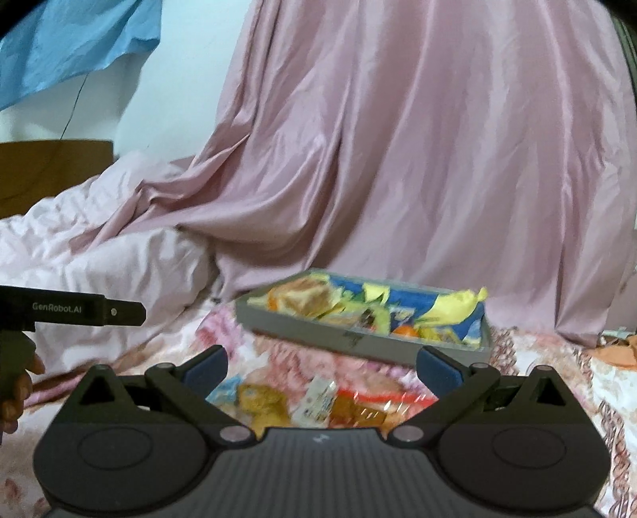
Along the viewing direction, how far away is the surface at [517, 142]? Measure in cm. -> 45.0 centimetres
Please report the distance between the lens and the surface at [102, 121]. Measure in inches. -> 37.7 inches
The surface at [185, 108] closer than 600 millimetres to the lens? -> no
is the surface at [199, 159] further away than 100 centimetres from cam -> no
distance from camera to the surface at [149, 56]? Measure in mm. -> 900 millimetres
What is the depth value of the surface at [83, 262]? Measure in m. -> 0.321 metres
